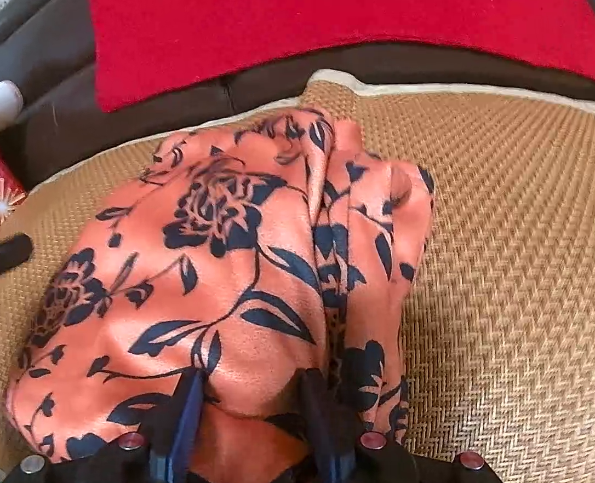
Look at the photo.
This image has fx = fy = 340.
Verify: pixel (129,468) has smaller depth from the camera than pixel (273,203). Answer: Yes
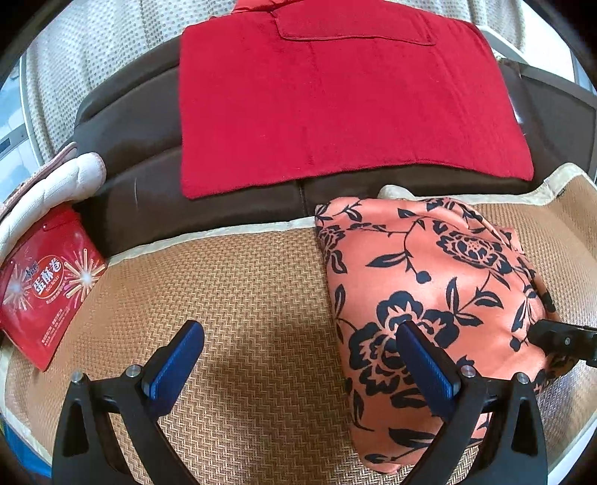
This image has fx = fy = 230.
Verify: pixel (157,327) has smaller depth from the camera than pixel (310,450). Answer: No
